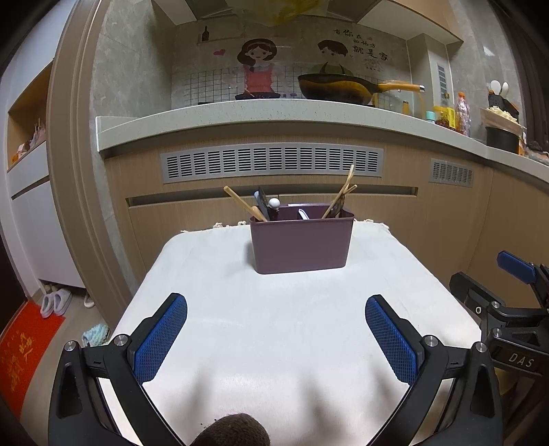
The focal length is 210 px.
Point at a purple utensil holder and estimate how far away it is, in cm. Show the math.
Position in the image: (290, 243)
Edge pixels: (251, 241), (351, 234)
Size in the image = √((351 − 251)² + (241 − 234)²) = 100 px
Actual size ≈ 17.8 cm
Depth = focal length × actual size / size in the image = 210 × 17.8 / 100 = 37.4 cm
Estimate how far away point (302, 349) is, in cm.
23.7
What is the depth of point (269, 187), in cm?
52.6
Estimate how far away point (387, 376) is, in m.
0.18
